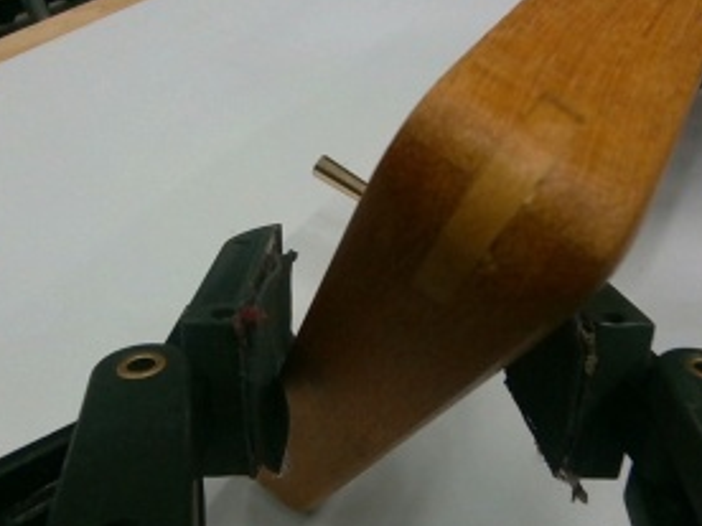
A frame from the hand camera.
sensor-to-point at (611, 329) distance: 7.0 cm
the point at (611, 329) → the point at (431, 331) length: 2.3 cm
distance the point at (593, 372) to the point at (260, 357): 4.4 cm
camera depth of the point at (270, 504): 14.0 cm
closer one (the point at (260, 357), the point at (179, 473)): The point at (179, 473)
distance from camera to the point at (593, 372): 7.1 cm
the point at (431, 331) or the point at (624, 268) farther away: The point at (624, 268)
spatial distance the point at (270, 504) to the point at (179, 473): 9.6 cm
